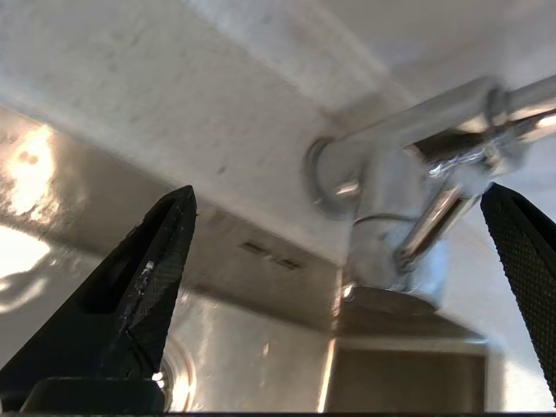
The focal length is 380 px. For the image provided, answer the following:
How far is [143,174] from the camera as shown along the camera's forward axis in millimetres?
180

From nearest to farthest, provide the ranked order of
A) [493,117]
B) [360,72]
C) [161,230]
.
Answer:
[161,230] → [493,117] → [360,72]

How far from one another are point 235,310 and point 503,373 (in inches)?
11.04

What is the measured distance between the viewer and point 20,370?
6.7cm

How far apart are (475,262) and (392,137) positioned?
0.751ft

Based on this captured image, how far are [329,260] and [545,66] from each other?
158 mm

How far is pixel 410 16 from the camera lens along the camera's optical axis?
0.176 meters

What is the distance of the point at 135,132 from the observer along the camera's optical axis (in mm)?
173

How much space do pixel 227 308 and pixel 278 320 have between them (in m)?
0.070

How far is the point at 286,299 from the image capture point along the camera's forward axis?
0.361 metres

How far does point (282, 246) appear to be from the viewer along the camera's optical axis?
0.749ft

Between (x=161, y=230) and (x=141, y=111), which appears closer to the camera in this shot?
(x=161, y=230)

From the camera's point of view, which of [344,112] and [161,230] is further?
[344,112]

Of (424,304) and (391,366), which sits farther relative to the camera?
(391,366)

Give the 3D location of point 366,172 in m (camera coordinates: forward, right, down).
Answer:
(0.175, 0.042, -0.017)

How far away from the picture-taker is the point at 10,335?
32.5 cm

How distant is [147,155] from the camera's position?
17.5 cm

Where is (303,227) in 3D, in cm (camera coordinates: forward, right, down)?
(21.9, 1.6, 1.1)

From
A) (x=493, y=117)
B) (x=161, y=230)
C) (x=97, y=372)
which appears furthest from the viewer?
(x=493, y=117)

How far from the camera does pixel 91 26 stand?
16.5 centimetres

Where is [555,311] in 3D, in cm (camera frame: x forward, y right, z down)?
(8.2, 6.5, 2.4)

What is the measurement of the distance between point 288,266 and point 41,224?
0.194 m

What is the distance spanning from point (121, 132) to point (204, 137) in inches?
1.51
